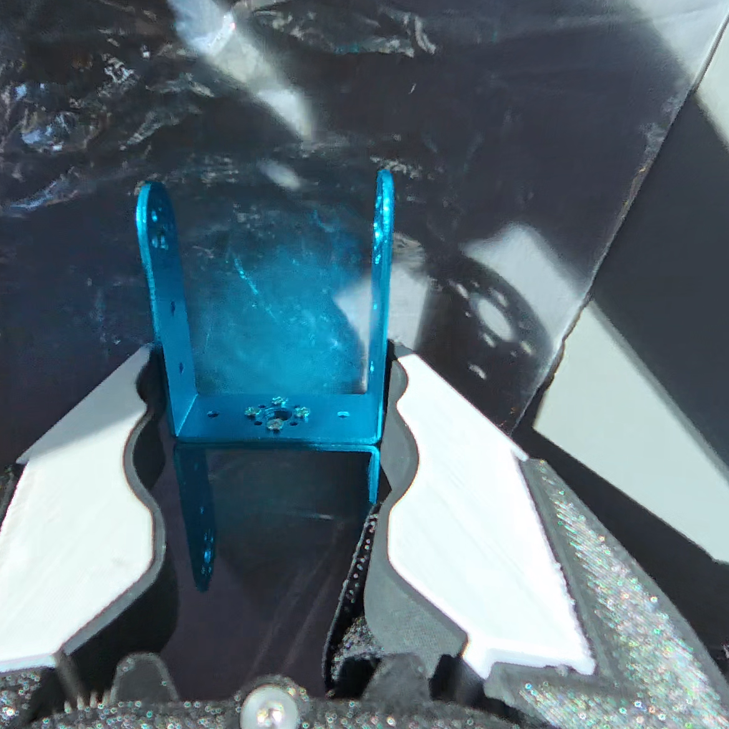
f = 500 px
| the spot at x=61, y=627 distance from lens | 55 millimetres |
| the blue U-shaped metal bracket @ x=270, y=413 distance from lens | 137 millimetres |
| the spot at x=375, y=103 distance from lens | 138 millimetres |
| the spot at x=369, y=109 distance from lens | 138 millimetres |
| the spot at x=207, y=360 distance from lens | 151 millimetres |
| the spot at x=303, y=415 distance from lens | 138 millimetres |
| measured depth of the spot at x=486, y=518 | 82 millimetres |
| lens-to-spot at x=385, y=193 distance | 124 millimetres |
